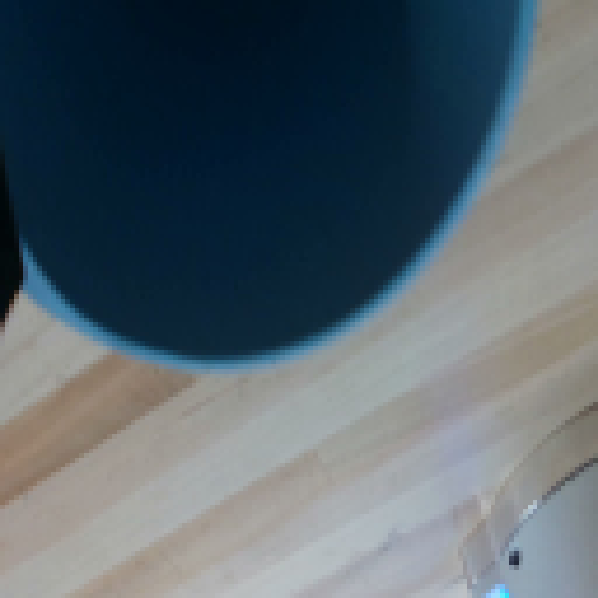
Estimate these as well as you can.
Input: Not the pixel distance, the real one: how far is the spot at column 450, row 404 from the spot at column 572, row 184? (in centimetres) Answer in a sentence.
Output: The Euclidean distance from the spot at column 450, row 404 to the spot at column 572, row 184 measures 11.0 centimetres.
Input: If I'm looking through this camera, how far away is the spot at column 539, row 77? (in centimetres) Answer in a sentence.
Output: The spot at column 539, row 77 sits 20.6 centimetres from the camera.
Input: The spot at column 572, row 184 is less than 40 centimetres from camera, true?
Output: yes
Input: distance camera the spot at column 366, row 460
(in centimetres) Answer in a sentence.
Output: In this image, the depth of the spot at column 366, row 460 is roughly 32.7 centimetres.
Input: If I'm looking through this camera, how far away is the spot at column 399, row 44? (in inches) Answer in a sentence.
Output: The distance from the camera to the spot at column 399, row 44 is 4.7 inches.
